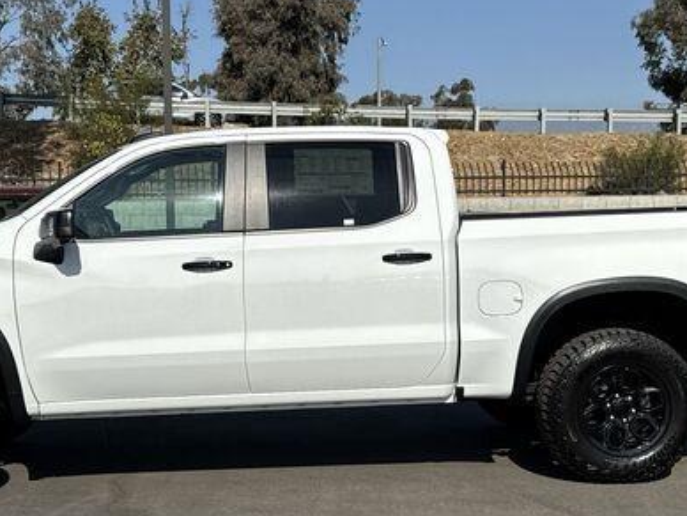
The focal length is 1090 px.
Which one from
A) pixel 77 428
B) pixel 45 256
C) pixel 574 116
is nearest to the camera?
pixel 45 256

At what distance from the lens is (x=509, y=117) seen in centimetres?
3313

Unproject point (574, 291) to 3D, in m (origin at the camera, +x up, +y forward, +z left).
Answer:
(-0.19, 6.25, -1.31)

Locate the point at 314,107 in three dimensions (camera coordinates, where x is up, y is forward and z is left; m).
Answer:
(4.45, 32.42, 0.88)

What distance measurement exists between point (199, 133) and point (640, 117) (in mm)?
29184

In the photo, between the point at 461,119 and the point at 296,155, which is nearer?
the point at 296,155

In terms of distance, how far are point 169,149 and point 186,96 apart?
1083 inches

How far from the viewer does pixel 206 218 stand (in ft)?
20.0

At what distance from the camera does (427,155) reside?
6.37 m

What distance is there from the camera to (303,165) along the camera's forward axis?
625 cm

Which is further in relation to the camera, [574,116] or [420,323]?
[574,116]

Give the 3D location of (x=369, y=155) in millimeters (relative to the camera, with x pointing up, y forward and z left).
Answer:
(591, 6330, -146)

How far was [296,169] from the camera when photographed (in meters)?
6.23

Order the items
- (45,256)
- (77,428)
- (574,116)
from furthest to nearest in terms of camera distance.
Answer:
(574,116) → (77,428) → (45,256)

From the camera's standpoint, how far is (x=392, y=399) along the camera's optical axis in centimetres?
621

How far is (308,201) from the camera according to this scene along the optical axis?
6.20m

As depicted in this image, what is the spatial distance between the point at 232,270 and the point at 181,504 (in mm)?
1349

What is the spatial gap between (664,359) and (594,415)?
0.52m

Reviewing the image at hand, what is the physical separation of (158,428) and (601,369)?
338cm

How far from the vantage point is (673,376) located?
6.36m

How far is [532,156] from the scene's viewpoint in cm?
3005

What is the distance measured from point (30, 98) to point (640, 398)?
28.6 meters

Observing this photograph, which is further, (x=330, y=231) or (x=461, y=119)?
(x=461, y=119)
